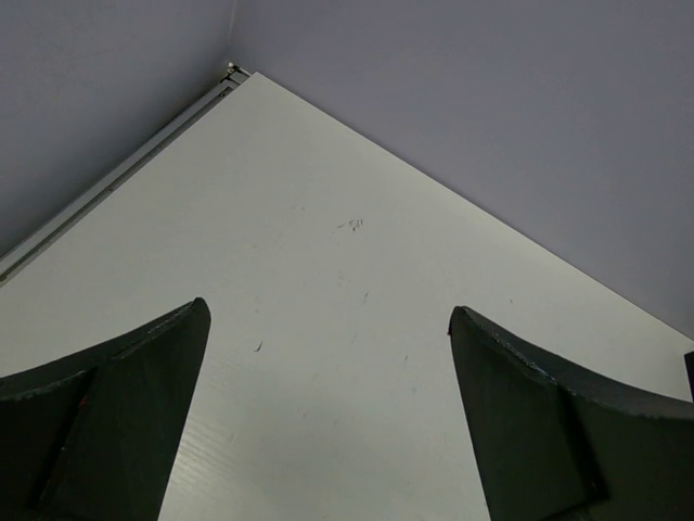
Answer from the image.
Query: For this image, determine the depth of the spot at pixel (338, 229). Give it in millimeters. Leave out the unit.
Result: 543
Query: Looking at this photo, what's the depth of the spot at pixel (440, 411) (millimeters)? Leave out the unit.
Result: 461
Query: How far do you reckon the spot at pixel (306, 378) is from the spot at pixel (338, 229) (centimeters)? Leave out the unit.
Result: 20.0
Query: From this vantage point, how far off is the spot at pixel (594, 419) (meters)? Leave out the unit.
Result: 0.063
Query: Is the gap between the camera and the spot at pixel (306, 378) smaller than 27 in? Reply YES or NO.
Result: YES
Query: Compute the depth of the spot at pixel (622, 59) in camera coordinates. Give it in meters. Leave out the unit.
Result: 0.474
